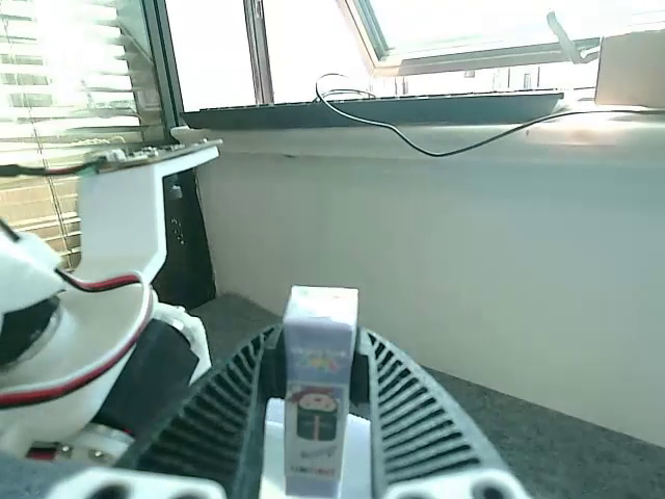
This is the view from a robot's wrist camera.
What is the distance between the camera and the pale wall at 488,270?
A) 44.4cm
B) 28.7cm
A)
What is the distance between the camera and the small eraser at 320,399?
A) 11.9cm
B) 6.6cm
A)
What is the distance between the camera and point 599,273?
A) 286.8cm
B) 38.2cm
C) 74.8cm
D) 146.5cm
B)
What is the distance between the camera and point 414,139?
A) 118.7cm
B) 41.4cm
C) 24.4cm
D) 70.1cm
B)
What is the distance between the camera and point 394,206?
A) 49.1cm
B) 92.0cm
A)
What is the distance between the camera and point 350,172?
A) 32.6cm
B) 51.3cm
B)
